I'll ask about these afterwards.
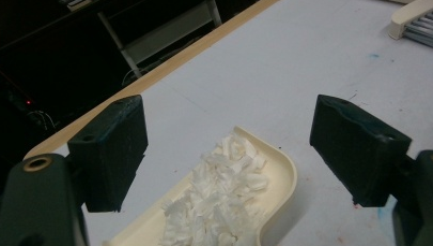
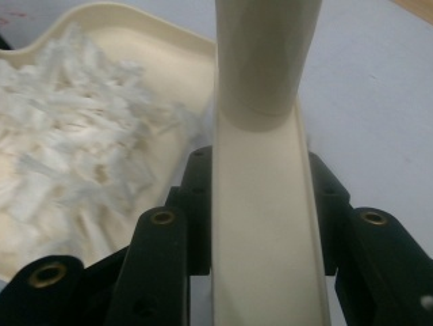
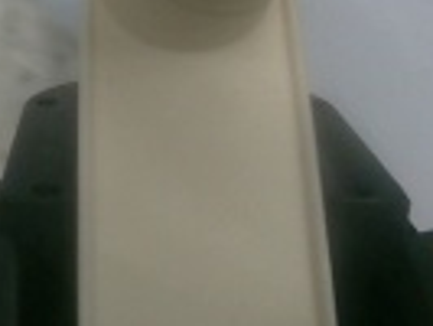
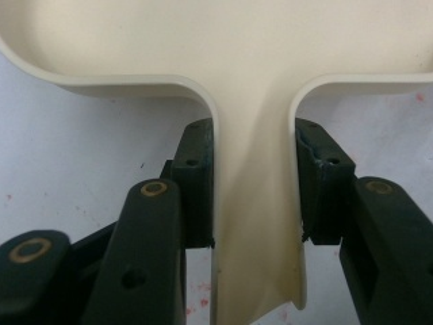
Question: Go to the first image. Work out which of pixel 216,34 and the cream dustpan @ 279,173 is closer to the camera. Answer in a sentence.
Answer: The cream dustpan @ 279,173 is nearer the lens.

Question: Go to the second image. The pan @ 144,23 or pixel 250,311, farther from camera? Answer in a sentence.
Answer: It's the pan @ 144,23.

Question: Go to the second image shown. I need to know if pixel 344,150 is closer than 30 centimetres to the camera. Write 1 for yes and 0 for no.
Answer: 1

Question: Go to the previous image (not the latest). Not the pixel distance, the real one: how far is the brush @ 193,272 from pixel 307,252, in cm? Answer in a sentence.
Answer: That's roughly 1.3 centimetres.

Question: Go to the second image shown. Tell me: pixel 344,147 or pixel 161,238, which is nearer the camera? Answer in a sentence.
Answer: It's pixel 161,238.

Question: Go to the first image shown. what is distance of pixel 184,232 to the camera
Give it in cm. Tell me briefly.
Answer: Depth: 18.5 centimetres.

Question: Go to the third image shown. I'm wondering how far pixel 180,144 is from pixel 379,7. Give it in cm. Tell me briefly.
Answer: Approximately 13.6 centimetres.

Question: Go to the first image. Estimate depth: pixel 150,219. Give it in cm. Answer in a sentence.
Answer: It's roughly 22.7 centimetres from the lens.

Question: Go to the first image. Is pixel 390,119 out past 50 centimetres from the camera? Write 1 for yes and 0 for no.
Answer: 0

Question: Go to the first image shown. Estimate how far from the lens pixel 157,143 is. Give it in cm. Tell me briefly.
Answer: Somewhere near 30.6 centimetres.

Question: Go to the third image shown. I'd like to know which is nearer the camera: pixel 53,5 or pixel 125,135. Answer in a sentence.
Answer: Pixel 125,135 is the nearer one.

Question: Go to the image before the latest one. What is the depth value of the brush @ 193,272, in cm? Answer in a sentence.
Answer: The depth is 7.8 centimetres.

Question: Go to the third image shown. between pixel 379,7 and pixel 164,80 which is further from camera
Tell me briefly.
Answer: Probably pixel 379,7.

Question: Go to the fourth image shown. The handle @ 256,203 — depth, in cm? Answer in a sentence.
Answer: It's 9.6 centimetres away.

